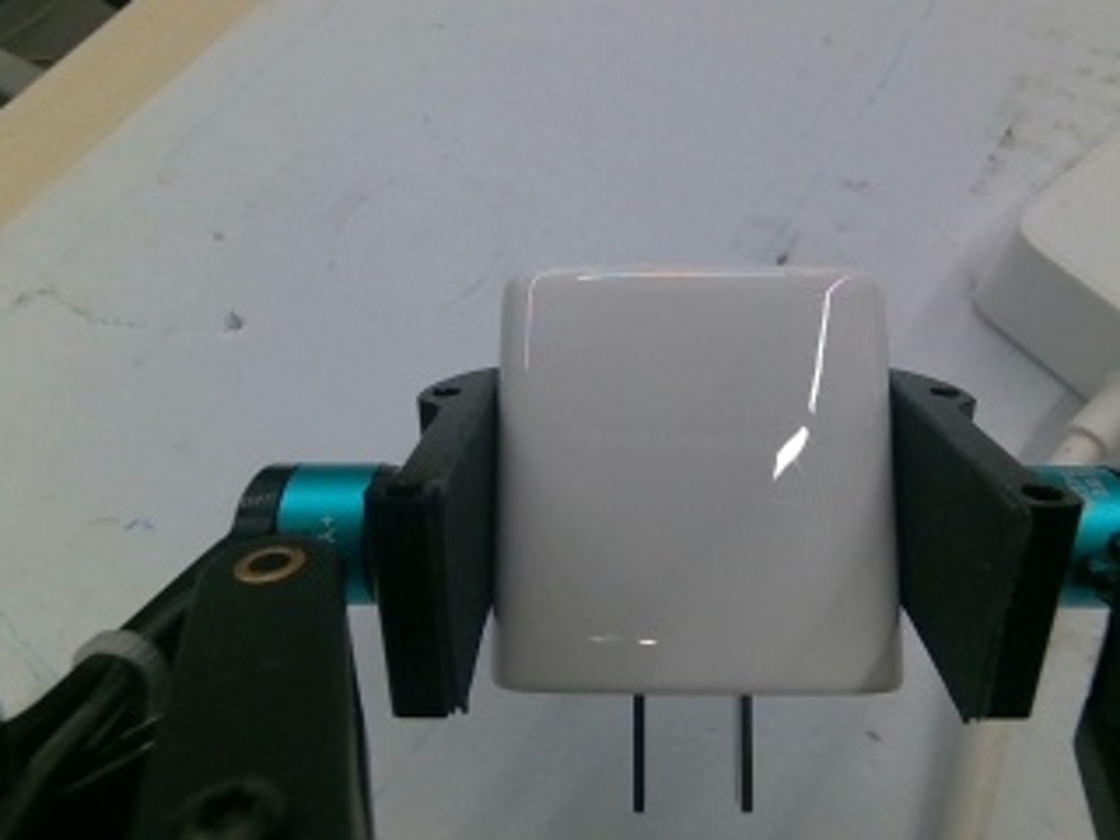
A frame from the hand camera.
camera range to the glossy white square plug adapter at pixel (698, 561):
8 centimeters
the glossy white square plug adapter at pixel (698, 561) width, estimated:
4 centimeters
